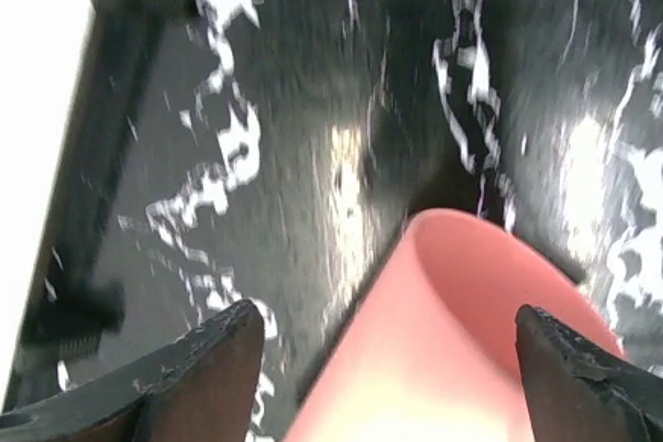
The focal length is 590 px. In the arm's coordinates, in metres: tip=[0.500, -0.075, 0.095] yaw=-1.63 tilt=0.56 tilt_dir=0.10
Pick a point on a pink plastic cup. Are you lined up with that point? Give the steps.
Pink plastic cup: pixel (408, 438)
Going straight down, the gripper lands at: (392, 314)
Gap right in the picture ≈ 0.006 m
Gap up in the picture ≈ -0.029 m
Picture right, in the arm's axes = (cos(yaw), sin(yaw)) = (cos(-1.63), sin(-1.63)) = (-0.059, -0.998)
Picture up, in the arm's axes = (-sin(yaw), cos(yaw)) = (0.998, -0.059)
Move = gap right * picture right + gap up * picture up = 0.006 * (-0.059, -0.998) + (-0.029) * (0.998, -0.059) = (-0.029, -0.004) m
New position = tip + move = (0.500, -0.075) + (-0.029, -0.004) = (0.471, -0.079) m
Distance to move = sqrt((-0.029)^2 + (-0.004)^2) = 0.029 m
Lined up (within 0.02 m)? 0.029 >= 0.02, so no
